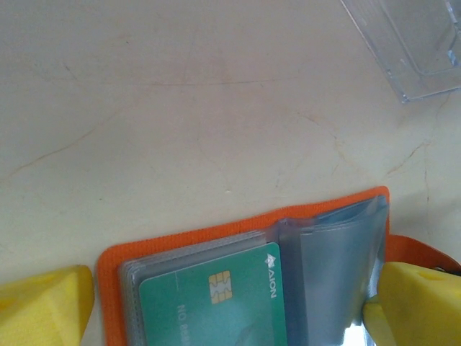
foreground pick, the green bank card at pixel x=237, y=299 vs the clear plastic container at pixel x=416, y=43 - the green bank card
